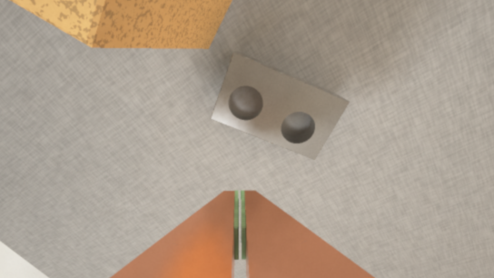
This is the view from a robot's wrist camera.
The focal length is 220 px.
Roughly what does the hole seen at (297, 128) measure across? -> Roughly 22 millimetres.
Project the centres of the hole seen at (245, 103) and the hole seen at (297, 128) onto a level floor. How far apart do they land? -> Roughly 38 millimetres.
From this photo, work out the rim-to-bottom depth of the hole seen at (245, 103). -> Roughly 8 millimetres.
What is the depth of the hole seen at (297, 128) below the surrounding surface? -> Roughly 14 millimetres.
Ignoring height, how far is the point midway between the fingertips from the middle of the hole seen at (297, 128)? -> Roughly 39 millimetres.
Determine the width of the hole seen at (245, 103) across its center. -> Roughly 22 millimetres.
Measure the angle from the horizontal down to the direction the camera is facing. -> Roughly 68°.
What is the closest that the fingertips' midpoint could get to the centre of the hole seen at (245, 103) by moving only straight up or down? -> Roughly 35 millimetres.
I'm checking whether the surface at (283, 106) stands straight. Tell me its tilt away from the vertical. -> Roughly 90°.
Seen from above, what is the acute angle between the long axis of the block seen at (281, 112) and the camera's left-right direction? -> Roughly 22°.
